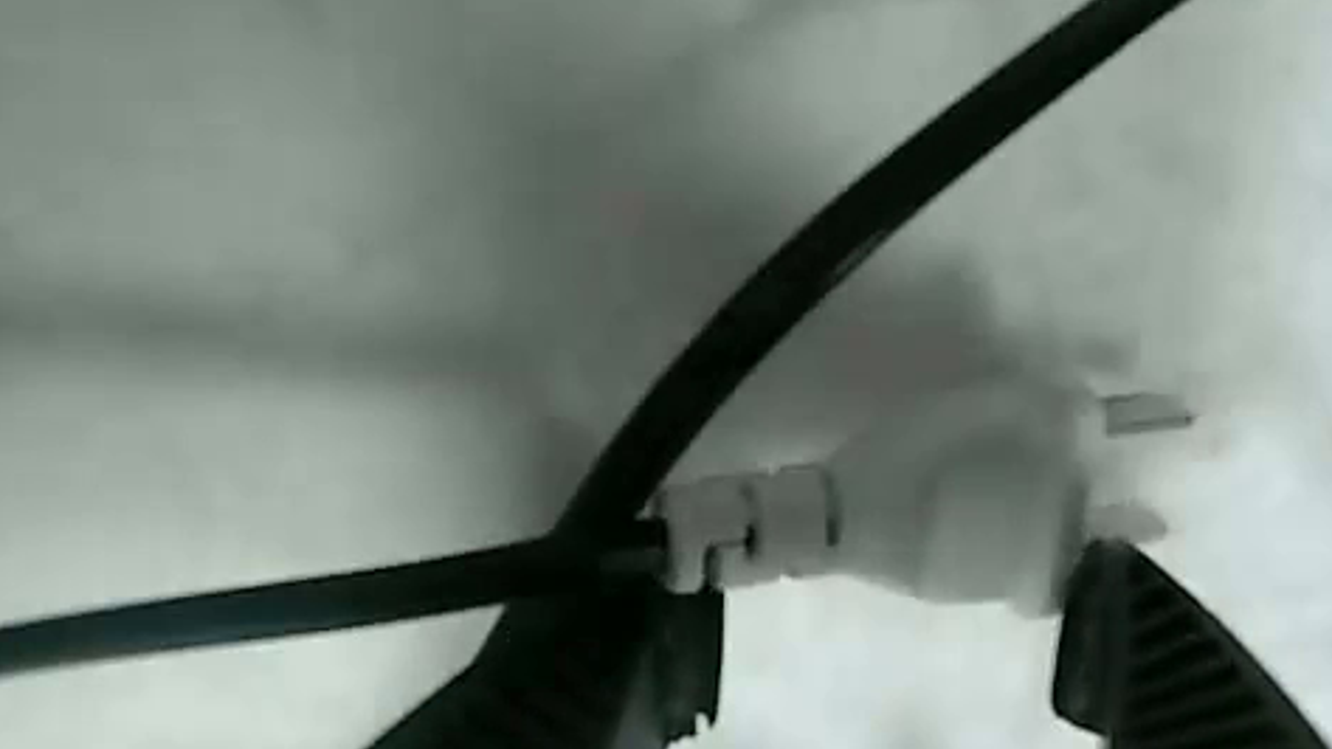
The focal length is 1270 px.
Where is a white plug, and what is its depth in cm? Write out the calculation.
Pixel: (944, 502)
Endpoints: (913, 596), (925, 408)
Size in pixels = sqrt((925 - 913)^2 + (596 - 408)^2) = 188 px
Actual size: about 1.9 cm
Depth = focal length * actual size / size in pixels = 1270 * 1.9 / 188 = 12.8 cm
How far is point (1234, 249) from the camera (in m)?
0.129
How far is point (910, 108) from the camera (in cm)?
11.5
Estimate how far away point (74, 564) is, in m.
0.108
